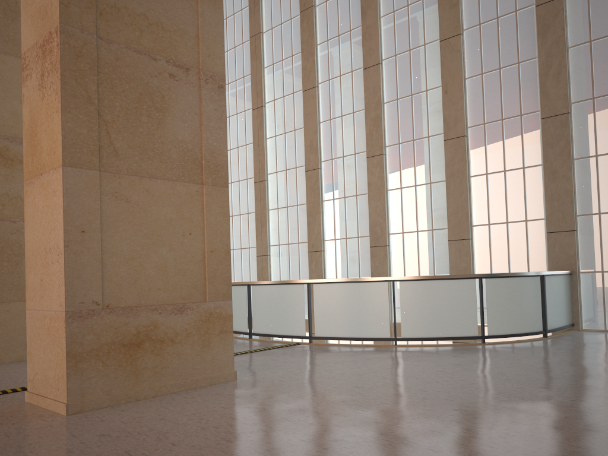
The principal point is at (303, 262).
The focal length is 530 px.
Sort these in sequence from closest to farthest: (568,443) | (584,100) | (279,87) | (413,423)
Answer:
(568,443), (413,423), (584,100), (279,87)

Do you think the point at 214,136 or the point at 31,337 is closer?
the point at 31,337

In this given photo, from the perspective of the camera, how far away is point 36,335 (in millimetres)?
8112

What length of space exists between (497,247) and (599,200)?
10.6ft

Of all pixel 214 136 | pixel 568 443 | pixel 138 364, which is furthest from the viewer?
pixel 214 136

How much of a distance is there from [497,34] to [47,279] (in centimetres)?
1579

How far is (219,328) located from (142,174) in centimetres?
298

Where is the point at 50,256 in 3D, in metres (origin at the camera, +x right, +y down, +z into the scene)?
(-3.73, -0.09, 7.74)

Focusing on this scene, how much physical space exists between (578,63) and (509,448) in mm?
14140

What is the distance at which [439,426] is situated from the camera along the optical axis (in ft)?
20.3

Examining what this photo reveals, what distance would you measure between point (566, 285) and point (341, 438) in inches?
466

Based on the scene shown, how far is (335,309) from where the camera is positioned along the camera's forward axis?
14060 millimetres

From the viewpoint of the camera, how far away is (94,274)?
305 inches

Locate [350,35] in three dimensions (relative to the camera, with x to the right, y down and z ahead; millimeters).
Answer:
(1884, -9156, 21237)

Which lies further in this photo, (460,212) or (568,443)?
(460,212)

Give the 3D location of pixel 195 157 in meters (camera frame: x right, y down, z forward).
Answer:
(-1.90, -1.84, 9.21)

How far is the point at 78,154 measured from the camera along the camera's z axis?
7.65 metres

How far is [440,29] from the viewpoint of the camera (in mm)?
18408

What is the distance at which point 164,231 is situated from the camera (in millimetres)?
8686

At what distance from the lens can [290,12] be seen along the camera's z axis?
23.5 m

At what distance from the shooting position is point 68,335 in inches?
292

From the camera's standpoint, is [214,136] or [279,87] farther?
[279,87]

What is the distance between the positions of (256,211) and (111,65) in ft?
55.1
